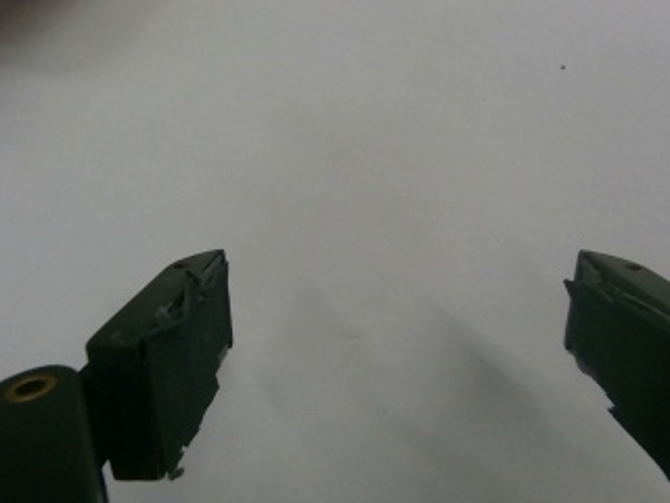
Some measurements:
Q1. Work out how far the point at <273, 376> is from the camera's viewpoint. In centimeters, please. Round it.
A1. ~12 cm

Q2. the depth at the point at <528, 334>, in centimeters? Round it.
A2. ~12 cm

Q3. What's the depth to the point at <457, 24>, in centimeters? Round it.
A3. ~19 cm

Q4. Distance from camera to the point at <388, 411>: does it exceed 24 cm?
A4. Nope

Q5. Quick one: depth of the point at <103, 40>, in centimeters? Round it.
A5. ~17 cm

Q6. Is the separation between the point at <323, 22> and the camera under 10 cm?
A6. Nope

